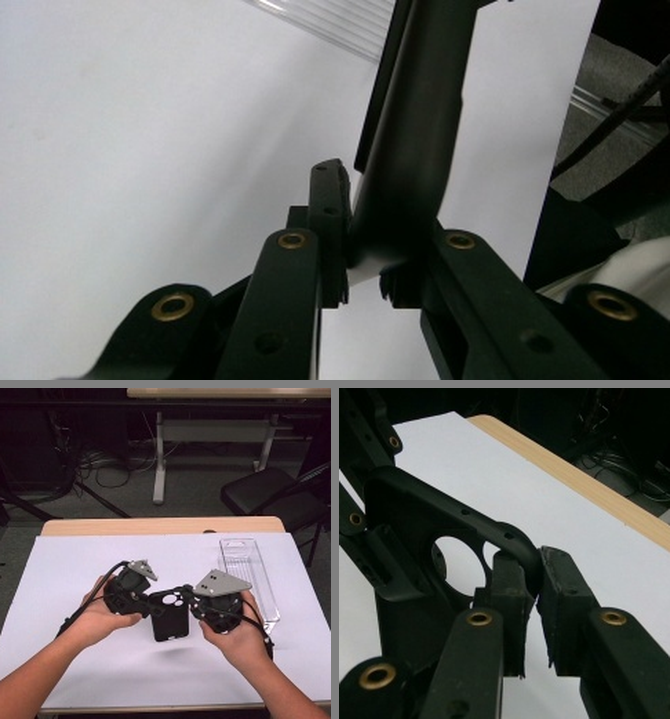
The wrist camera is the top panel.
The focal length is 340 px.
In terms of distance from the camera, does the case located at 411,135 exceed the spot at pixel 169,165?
no

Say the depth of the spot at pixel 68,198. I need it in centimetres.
22.7 cm

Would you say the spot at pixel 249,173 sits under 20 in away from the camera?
yes

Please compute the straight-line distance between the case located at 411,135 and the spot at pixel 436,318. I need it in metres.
0.044 m

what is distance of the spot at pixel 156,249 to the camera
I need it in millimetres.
226 mm

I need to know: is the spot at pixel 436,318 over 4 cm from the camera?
yes

